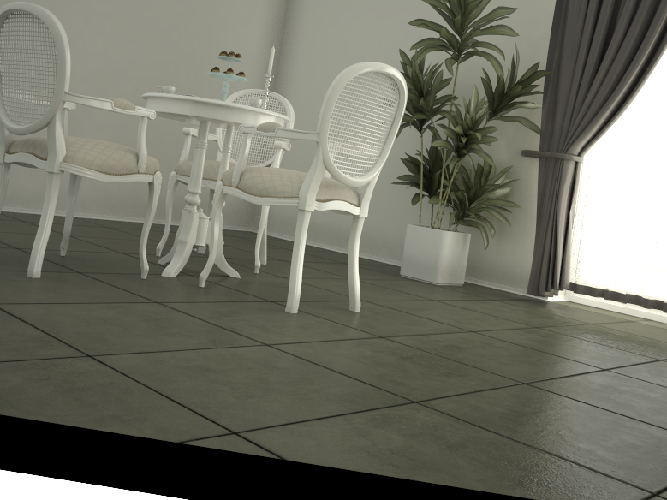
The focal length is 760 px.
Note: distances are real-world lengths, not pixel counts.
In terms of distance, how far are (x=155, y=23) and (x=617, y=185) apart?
372 centimetres

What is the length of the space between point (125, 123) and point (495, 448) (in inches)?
190

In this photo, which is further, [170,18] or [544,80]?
[170,18]

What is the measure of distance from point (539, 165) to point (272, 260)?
1850 millimetres

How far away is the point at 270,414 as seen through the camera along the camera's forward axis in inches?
69.0

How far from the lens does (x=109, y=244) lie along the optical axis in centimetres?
439

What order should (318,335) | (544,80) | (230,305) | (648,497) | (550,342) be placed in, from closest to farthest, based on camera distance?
(648,497) < (318,335) < (230,305) < (550,342) < (544,80)

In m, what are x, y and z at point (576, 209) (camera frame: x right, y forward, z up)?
(1.58, 4.93, 0.27)

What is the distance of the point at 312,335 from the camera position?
271cm

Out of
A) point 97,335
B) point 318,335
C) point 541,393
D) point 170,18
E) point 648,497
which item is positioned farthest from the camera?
point 170,18

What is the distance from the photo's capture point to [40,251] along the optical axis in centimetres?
297

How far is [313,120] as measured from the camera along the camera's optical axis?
21.6 feet

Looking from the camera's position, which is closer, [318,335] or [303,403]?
[303,403]

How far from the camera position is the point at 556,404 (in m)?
2.28

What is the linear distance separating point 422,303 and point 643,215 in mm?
1630

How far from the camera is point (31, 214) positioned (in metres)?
5.42

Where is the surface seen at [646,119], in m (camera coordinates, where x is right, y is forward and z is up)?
(1.92, 4.60, 0.80)

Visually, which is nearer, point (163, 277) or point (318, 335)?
point (318, 335)

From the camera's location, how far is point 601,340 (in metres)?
3.68

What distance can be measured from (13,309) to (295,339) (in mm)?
899

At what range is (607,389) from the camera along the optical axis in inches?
102

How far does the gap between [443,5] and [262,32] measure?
2443 millimetres

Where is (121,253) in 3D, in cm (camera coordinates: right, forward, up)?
(-113, 406, -2)
